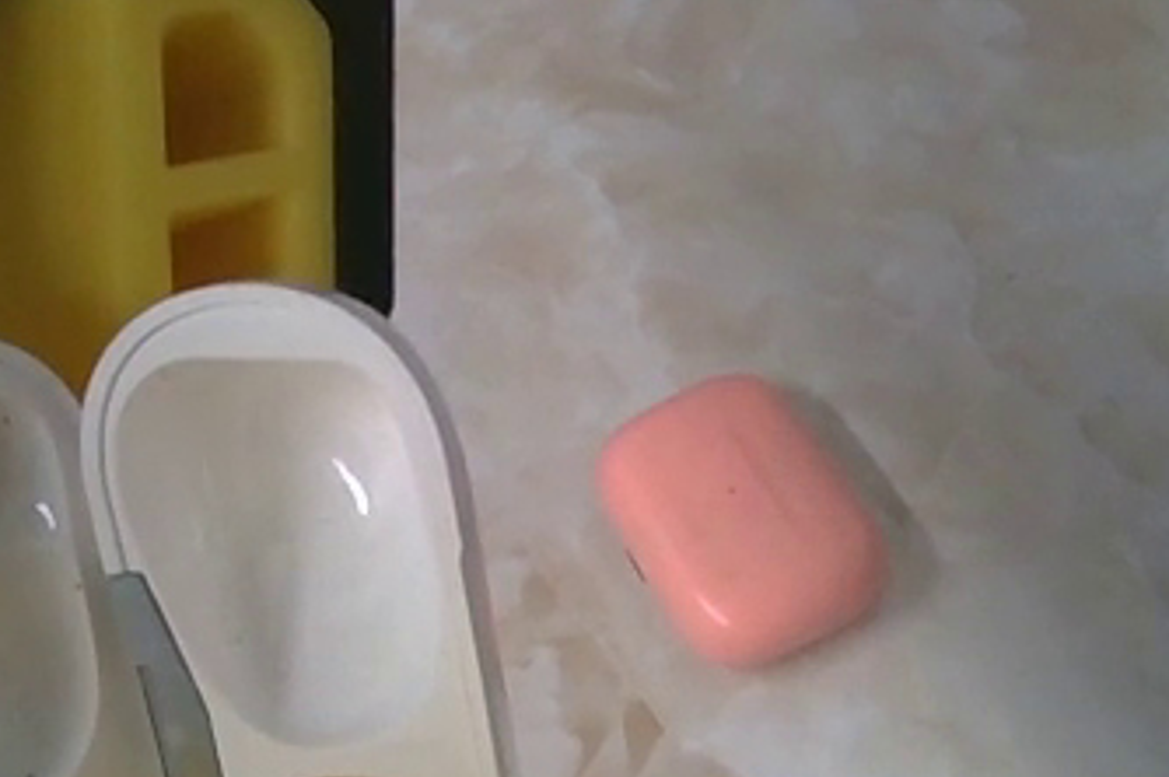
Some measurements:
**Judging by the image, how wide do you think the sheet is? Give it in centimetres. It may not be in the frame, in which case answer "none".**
none

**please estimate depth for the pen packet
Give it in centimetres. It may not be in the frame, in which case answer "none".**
none

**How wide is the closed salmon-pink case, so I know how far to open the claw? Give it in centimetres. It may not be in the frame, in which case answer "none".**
Approximately 4.2 cm

